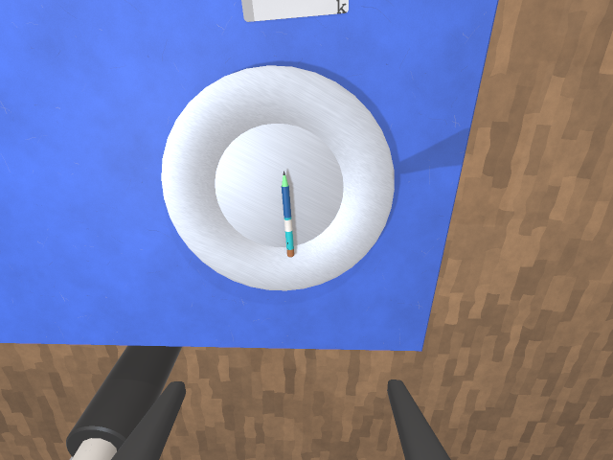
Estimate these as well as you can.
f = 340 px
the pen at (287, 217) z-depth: 0.336 m
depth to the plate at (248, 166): 0.326 m
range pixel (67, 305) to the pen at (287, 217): 0.282 m
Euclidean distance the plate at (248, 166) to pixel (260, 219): 0.056 m
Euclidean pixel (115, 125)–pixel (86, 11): 0.089 m
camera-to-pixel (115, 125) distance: 0.314 m
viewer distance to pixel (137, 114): 0.310 m
